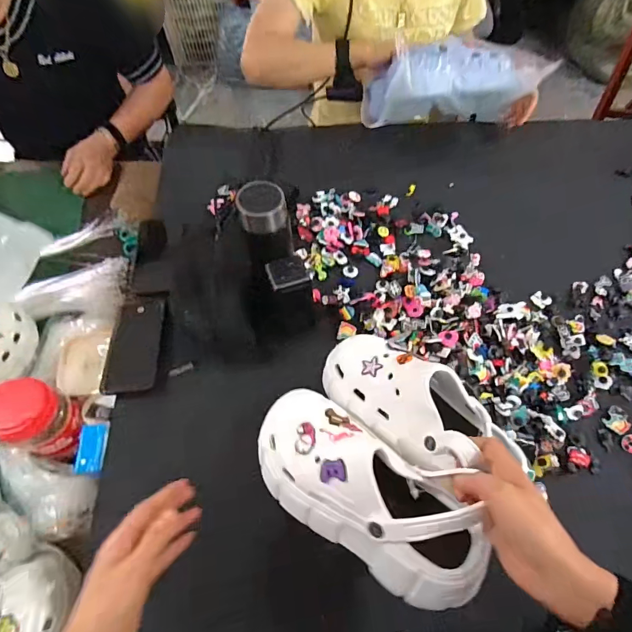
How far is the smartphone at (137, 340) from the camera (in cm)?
62.2
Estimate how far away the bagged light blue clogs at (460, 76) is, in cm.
74.8
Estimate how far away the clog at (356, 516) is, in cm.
39.0
